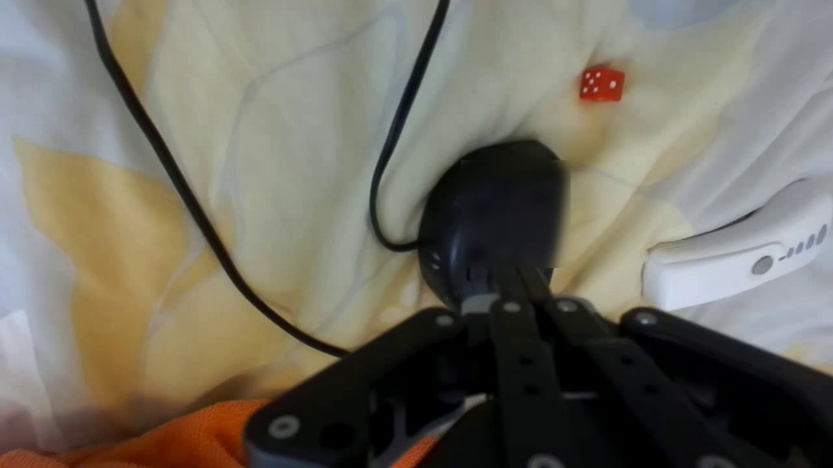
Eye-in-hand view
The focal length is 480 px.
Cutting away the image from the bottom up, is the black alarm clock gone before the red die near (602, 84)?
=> Yes.
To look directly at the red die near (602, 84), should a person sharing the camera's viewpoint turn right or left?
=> Right.
